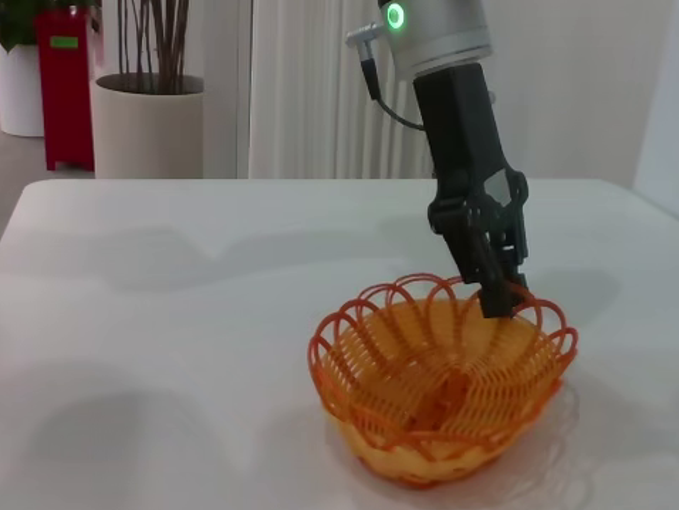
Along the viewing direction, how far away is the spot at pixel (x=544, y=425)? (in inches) The distance from the camera to the spot at pixel (x=544, y=425) is 18.5 inches.
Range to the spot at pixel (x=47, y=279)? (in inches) Looking through the camera, the spot at pixel (x=47, y=279) is about 24.4 inches away.
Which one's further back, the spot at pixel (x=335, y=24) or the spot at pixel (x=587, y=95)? Between the spot at pixel (x=335, y=24) and the spot at pixel (x=587, y=95), the more distant from the lens is the spot at pixel (x=335, y=24).
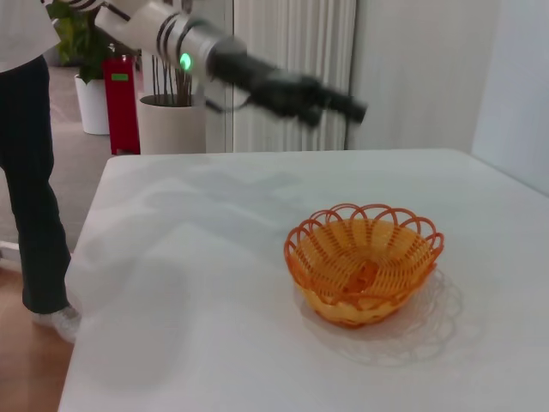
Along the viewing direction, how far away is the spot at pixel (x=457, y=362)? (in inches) The distance from the camera to the spot at pixel (x=457, y=362) is 15.1 inches.
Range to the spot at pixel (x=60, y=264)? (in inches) Looking through the camera, the spot at pixel (x=60, y=264) is about 61.6 inches away.
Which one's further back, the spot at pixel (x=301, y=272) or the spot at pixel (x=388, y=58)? Between the spot at pixel (x=301, y=272) and the spot at pixel (x=388, y=58), the more distant from the lens is the spot at pixel (x=388, y=58).
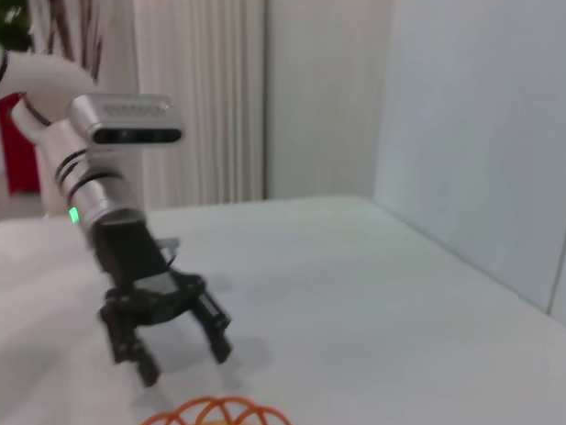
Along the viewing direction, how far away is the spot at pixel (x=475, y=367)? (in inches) The distance from the camera to the spot at pixel (x=475, y=367) is 20.4 inches.
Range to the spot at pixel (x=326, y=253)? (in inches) Looking through the camera, the spot at pixel (x=326, y=253) is about 29.7 inches away.
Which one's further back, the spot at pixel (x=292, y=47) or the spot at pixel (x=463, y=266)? Between the spot at pixel (x=292, y=47) and the spot at pixel (x=463, y=266), the more distant from the lens is the spot at pixel (x=292, y=47).
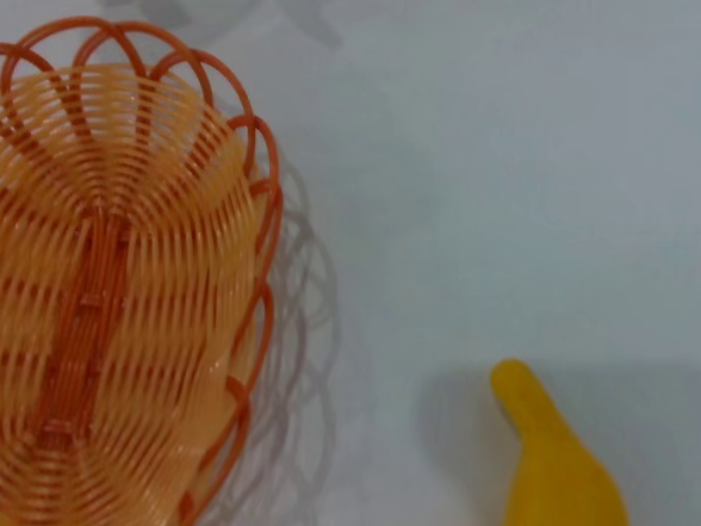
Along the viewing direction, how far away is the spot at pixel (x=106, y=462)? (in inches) The distance from the camera to the spot at pixel (x=106, y=462) is 8.5 inches.
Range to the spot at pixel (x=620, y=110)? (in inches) Looking through the camera, the spot at pixel (x=620, y=110) is about 11.4 inches away.
